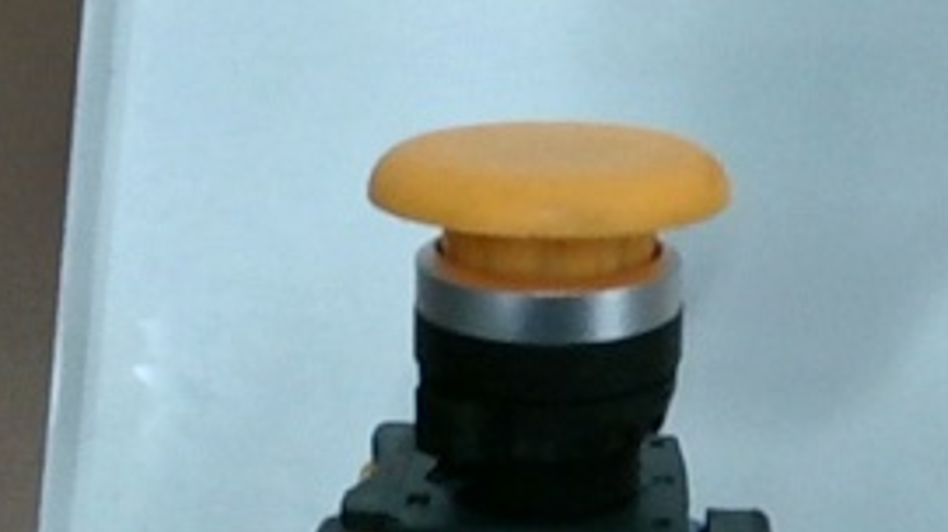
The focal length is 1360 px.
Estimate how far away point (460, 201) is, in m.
0.146
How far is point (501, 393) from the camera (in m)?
0.142
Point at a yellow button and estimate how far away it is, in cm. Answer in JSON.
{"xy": [540, 204], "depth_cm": 14.3}
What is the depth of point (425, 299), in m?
0.146
